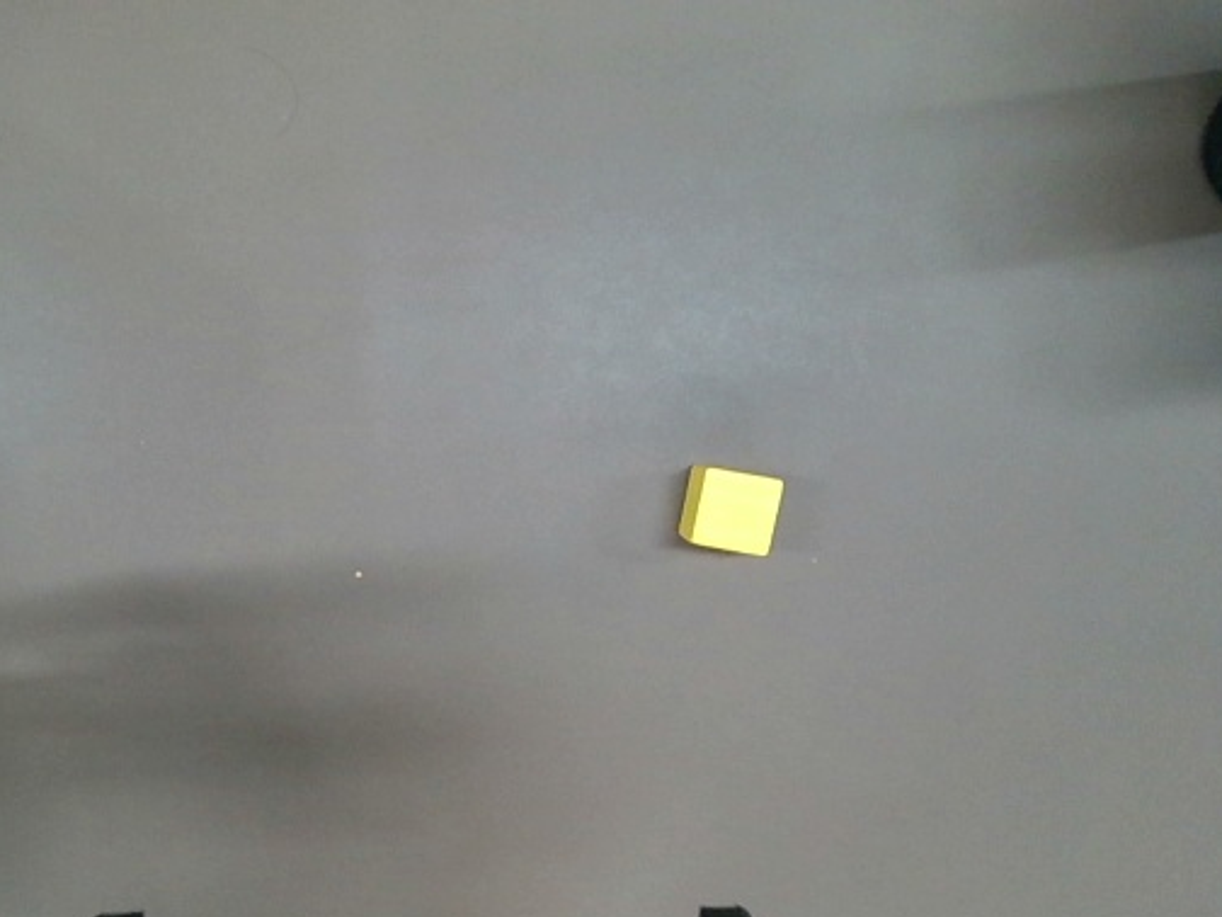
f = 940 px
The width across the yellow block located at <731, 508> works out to 58 mm.
